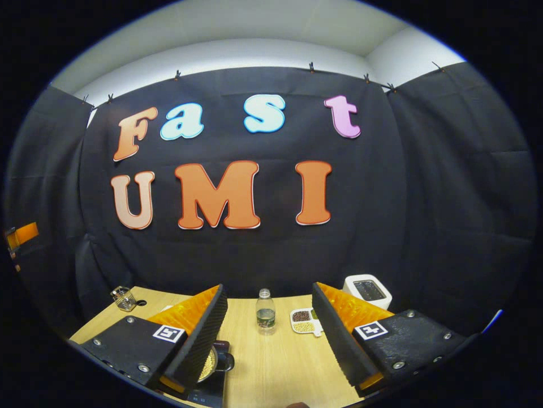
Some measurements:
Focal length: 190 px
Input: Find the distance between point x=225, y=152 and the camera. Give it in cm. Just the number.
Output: 70.0
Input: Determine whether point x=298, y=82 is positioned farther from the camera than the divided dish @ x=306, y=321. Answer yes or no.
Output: Yes
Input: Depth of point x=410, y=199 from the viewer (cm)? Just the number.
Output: 75.5
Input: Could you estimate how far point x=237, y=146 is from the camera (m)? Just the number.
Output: 0.706
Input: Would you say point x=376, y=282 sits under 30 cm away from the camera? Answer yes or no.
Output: No
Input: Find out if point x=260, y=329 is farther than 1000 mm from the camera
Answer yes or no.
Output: No
